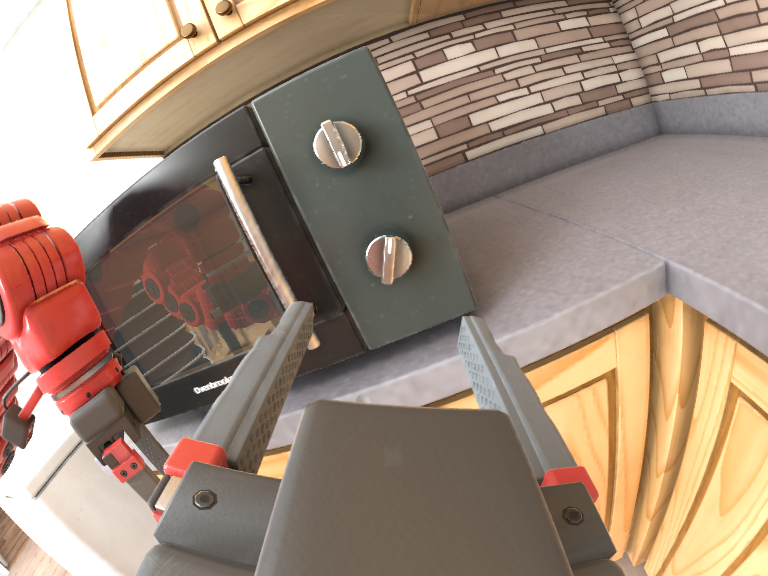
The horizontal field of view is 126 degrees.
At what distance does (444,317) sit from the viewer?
31.8 centimetres

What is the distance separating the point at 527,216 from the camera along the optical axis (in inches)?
21.94

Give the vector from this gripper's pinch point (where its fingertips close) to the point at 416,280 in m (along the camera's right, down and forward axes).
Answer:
(0.027, -0.025, 0.138)

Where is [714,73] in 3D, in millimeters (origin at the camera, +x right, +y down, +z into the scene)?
(783, -508, 446)

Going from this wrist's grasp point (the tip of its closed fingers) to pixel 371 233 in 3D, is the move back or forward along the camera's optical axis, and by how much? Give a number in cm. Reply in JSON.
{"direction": "forward", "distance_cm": 12.5}

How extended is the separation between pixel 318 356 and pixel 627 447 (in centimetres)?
43.8

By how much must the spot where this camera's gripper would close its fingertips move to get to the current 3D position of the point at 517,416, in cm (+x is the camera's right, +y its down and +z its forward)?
(3.9, 2.1, -7.3)

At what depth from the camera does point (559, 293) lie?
302 mm

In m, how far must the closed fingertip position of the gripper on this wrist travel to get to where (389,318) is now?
0.151

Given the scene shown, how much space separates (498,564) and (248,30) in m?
0.687

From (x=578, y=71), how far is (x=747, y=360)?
86.7cm

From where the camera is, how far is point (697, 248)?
24.3 cm

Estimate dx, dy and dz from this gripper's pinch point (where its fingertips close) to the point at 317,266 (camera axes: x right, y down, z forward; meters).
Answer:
(-0.060, -0.037, 0.135)

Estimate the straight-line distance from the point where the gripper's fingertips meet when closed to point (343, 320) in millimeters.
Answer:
157

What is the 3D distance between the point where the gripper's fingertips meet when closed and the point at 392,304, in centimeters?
14.6

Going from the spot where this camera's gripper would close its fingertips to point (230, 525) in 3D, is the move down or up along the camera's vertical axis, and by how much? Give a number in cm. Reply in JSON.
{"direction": "down", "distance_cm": 2.1}

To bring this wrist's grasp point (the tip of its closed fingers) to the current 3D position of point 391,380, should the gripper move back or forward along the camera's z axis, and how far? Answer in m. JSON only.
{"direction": "forward", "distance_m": 0.130}

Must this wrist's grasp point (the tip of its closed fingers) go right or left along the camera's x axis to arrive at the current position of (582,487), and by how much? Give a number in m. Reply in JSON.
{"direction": "right", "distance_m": 0.040}

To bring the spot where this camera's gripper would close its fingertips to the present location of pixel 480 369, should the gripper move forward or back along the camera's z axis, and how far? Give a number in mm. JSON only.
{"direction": "back", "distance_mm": 41}

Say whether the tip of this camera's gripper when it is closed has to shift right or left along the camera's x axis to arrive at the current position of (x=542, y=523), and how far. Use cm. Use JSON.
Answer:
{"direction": "right", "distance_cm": 1.6}
